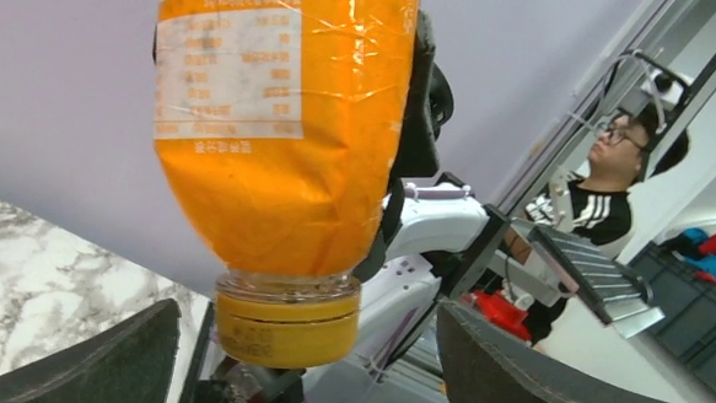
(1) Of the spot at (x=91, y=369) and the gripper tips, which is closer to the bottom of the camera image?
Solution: the spot at (x=91, y=369)
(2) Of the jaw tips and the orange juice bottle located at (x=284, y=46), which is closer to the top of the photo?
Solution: the orange juice bottle located at (x=284, y=46)
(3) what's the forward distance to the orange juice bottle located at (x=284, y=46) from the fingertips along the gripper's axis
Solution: 16 millimeters
